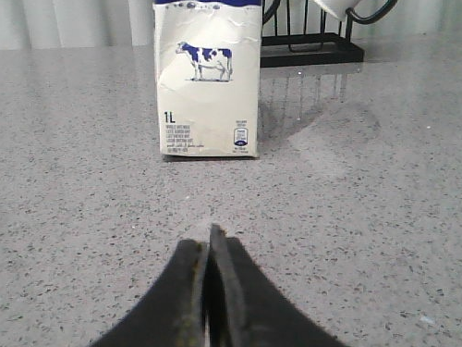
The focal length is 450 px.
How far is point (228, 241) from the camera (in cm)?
11.7
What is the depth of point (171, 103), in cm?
32.5
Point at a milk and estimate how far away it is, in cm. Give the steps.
Position in the image: (208, 12)
Edge pixels: (155, 59), (259, 59)
Apparent span = 259 − 155 = 104 px
Physical span ≈ 7.1 cm
Distance = focal length × physical span / apparent span = 450 × 7.1 / 104 = 30.7 cm
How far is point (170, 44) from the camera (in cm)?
30.8
